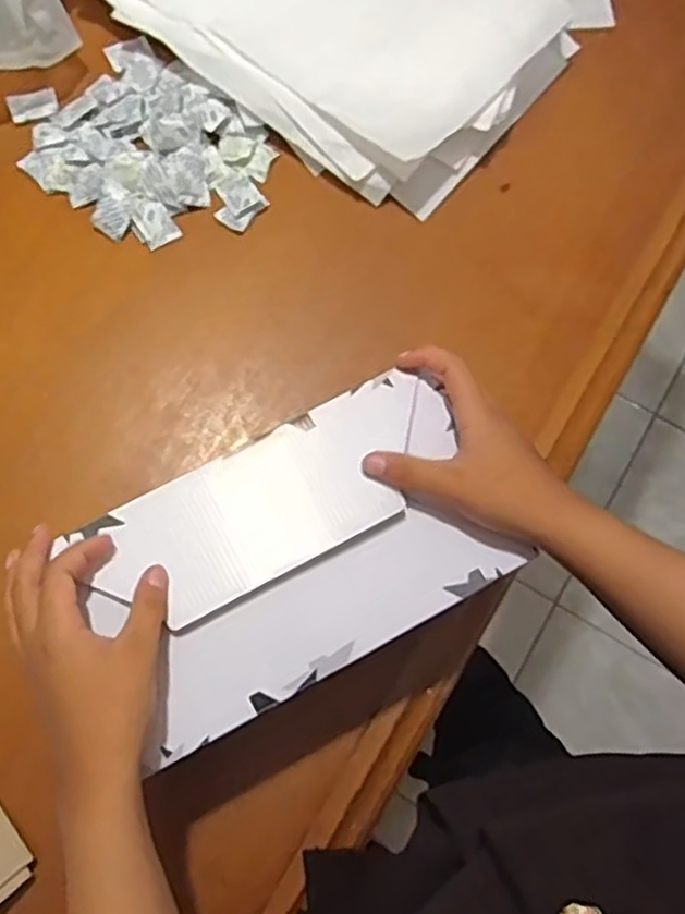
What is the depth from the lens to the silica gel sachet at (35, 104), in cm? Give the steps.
Opposite edges: (8, 112), (58, 101)
Real size across the line of sight ≈ 4.5 cm
Size in pixels = sqrt((58 - 8)^2 + (112 - 101)^2) = 51 px
Focal length ≈ 770 px
Distance from the camera = focal length * real size / size in pixels = 770 * 4.5 / 51 = 67.9 cm
